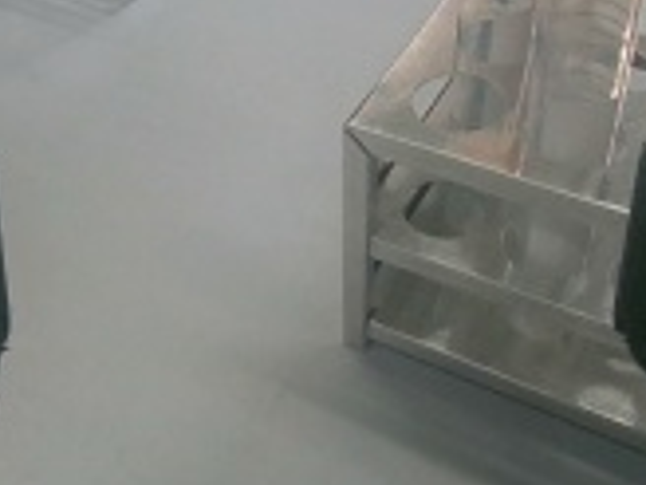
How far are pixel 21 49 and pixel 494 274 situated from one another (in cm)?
21.5

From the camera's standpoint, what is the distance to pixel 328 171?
0.269 m

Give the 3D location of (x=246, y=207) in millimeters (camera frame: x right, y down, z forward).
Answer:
(-24, -11, 258)

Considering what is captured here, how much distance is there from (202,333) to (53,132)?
10.2cm

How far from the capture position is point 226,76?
11.91 inches

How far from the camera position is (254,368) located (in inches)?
8.62

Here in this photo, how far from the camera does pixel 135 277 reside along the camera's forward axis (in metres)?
0.239

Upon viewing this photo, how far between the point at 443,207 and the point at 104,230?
109 millimetres

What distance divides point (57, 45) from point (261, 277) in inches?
5.63

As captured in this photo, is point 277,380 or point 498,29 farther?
point 277,380

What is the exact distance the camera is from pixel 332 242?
0.816 ft

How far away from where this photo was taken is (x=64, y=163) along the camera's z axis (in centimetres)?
27.1

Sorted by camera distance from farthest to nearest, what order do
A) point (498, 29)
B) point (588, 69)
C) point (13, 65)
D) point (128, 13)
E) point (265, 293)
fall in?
1. point (128, 13)
2. point (13, 65)
3. point (265, 293)
4. point (498, 29)
5. point (588, 69)

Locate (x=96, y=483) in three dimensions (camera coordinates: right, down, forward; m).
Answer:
(-0.053, 0.056, 0.197)

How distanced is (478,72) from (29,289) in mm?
136

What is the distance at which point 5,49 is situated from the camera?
316 mm

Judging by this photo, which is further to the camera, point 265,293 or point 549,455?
point 265,293

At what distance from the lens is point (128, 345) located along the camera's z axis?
223mm

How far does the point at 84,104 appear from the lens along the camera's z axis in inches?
11.51

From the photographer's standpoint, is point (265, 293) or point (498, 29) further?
point (265, 293)

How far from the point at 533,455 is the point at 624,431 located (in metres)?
0.021

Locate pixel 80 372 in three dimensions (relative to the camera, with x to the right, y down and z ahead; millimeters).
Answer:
(-63, 33, 218)

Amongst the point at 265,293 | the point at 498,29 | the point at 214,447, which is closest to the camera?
the point at 498,29
